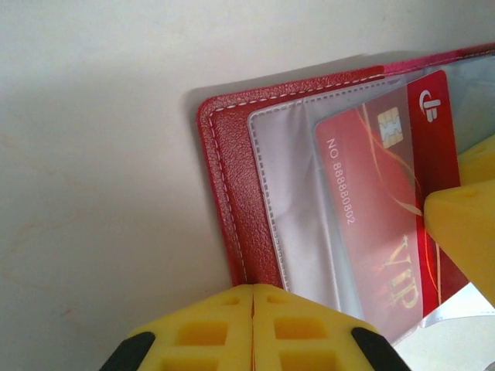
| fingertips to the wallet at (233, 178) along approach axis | 0.5 cm |
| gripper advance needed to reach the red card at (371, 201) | 1.8 cm |
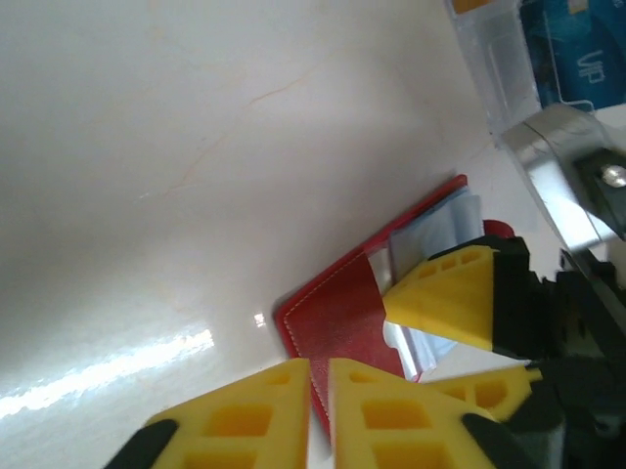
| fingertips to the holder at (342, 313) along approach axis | 7.7 cm |
